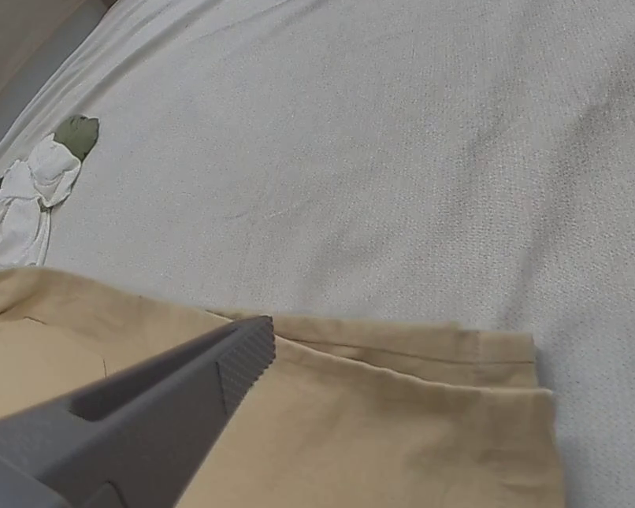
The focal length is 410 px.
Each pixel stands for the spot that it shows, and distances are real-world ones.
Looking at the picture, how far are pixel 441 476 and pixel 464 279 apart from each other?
0.082m

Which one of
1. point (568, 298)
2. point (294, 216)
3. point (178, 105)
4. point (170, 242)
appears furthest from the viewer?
point (178, 105)

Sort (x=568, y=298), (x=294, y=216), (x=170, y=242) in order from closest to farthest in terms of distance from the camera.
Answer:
(x=568, y=298)
(x=294, y=216)
(x=170, y=242)

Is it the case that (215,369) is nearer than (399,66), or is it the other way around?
(215,369)

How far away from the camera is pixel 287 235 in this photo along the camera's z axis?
10.18 inches

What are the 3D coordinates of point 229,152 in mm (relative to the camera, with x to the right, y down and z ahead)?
(-75, -80, 344)

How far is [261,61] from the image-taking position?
0.399 meters

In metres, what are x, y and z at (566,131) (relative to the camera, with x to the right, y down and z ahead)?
(0.125, -0.058, 0.174)

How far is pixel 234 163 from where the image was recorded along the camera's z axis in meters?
0.332

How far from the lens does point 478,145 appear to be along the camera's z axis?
0.204 m

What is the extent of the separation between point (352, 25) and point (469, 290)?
280 mm

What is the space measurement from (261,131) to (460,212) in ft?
0.644

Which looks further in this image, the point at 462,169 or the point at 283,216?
the point at 283,216

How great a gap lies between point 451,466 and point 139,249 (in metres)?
0.297

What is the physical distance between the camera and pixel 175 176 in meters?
0.380

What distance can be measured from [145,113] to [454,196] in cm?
44.0

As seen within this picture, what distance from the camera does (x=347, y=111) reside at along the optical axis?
0.928 feet

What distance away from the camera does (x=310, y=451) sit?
0.590 feet

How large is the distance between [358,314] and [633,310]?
12.2 centimetres

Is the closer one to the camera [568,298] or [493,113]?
[568,298]

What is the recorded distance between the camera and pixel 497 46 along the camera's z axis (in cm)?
22.7

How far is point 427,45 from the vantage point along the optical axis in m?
0.269

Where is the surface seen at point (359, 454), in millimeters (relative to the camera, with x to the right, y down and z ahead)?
(12, 80, 166)
